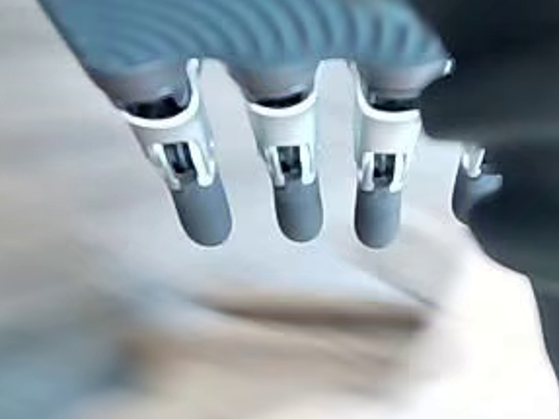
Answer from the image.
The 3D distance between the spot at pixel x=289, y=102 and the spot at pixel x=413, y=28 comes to 5.9 cm.
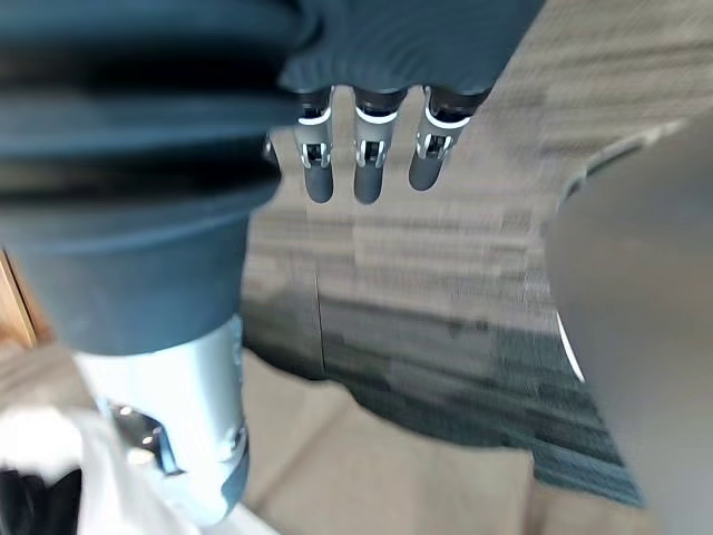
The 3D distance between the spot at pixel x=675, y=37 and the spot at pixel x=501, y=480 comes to 61.1 cm.
